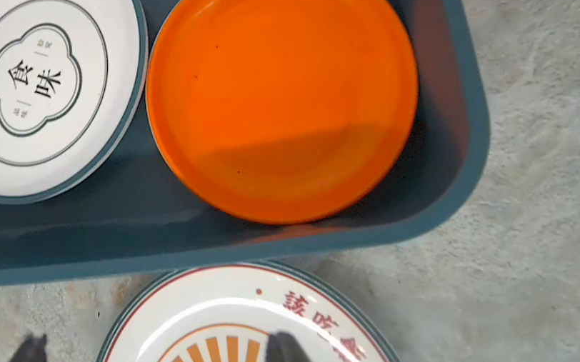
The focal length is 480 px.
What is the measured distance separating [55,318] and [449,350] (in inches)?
8.94

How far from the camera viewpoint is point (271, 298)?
0.294m

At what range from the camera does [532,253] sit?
11.97 inches

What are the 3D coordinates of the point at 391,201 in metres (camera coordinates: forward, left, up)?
(0.282, -0.048, -0.008)

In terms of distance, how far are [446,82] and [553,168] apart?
89 mm

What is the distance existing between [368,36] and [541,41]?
96mm

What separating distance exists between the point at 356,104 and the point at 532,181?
96 mm

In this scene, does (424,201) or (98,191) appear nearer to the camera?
(424,201)

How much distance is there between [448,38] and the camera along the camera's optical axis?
9.51 inches

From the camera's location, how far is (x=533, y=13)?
0.314 metres

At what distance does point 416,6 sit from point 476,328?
15.8 cm

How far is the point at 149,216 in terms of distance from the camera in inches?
11.85

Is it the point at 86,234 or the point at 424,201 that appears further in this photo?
the point at 86,234

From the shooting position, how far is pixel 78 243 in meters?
0.290

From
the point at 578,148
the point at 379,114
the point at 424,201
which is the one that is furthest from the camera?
the point at 578,148

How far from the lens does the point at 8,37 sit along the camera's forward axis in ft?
0.985

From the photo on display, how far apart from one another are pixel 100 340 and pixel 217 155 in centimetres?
13.4

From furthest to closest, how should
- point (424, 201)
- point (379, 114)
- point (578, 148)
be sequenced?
point (578, 148)
point (379, 114)
point (424, 201)

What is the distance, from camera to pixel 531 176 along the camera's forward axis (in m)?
0.307

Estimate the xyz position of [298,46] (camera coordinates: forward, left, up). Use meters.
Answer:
(0.293, -0.003, 0.076)

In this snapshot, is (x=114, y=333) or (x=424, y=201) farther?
(x=114, y=333)

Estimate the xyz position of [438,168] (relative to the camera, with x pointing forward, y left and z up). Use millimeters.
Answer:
(261, -65, 8)

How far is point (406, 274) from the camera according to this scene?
30.4cm
